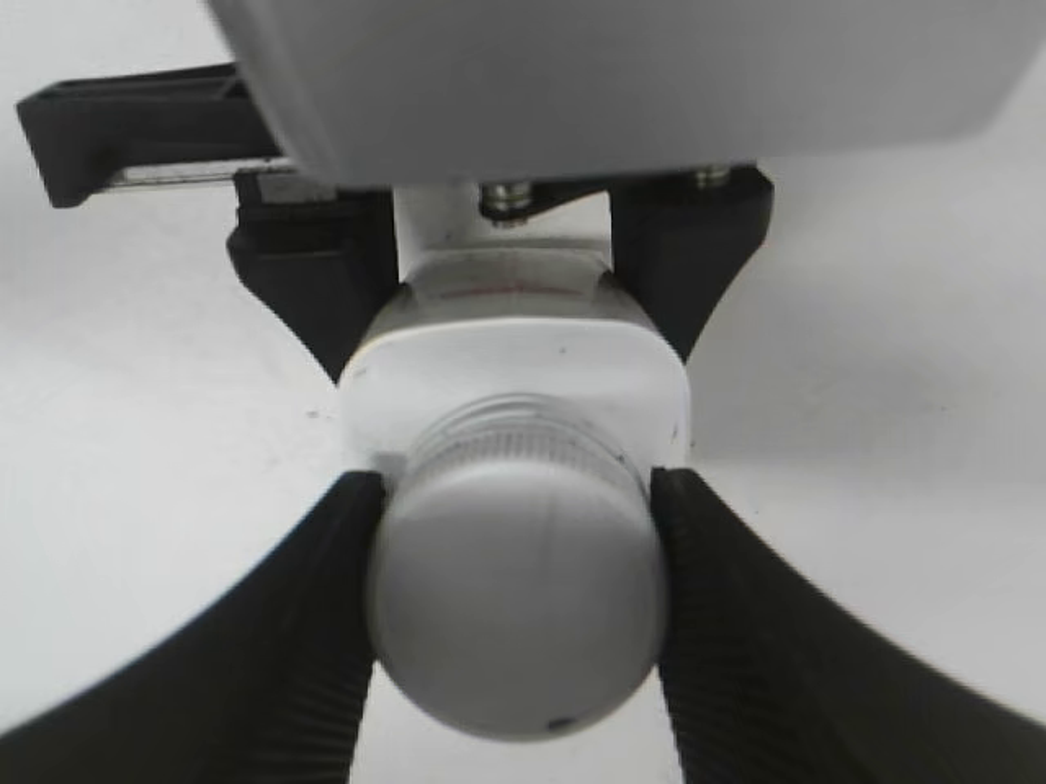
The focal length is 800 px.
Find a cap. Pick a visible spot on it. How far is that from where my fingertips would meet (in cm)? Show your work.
Where the fingertips would meet: at (519, 530), depth ≈ 12.1 cm
Cap: at (522, 608), depth ≈ 9.4 cm
Forward = object depth − fingertip depth = 9.4 − 12.1 = -2.7 cm
Right of the fingertips ≈ 0.1 cm
Down from the fingertips ≈ 0.3 cm
Distance = √(forward² + right² + down²) = √((-2.7)² + 0.1² + 0.3²) = 2.7 cm
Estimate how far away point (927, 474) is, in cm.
23.2
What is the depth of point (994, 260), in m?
0.219
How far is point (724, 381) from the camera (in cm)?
22.7
